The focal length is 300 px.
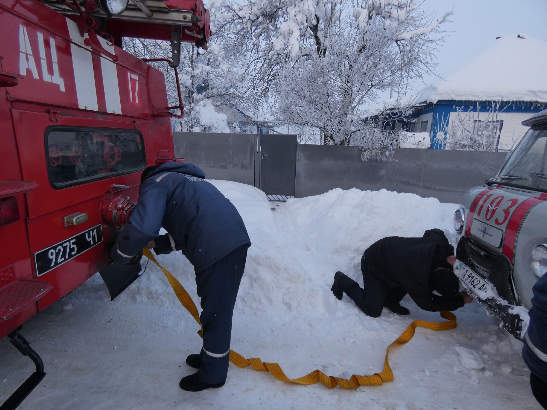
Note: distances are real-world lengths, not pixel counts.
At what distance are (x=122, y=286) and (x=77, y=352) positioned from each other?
0.68 metres

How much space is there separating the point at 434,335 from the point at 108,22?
4482mm

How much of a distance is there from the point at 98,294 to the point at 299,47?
874 cm

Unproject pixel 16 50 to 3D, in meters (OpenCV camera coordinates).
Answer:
(-1.44, -0.87, 1.70)

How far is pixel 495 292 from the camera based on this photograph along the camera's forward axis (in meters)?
2.33

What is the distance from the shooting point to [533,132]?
9.32 ft

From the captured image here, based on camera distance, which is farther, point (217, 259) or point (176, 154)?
point (176, 154)

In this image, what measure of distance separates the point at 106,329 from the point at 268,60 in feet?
33.1

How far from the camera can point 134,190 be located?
3.10 metres

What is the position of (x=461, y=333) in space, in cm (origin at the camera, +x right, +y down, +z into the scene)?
(182, 125, 294)

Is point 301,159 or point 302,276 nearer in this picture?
point 302,276

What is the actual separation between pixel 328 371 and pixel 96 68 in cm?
307

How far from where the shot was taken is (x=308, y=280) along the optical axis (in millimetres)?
3684

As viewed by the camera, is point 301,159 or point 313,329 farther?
point 301,159

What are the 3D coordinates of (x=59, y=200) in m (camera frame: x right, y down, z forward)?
(-1.46, -0.03, 2.06)

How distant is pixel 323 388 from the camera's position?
2.30 metres

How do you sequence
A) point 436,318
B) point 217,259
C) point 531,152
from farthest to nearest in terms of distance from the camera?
point 436,318 → point 531,152 → point 217,259

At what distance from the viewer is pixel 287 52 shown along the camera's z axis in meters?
9.39

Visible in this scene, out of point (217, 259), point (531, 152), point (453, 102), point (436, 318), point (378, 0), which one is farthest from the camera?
point (453, 102)

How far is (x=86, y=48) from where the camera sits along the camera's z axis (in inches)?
89.6

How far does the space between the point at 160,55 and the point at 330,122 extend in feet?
22.1

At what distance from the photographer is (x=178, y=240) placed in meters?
2.31

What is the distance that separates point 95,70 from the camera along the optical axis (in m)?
2.38
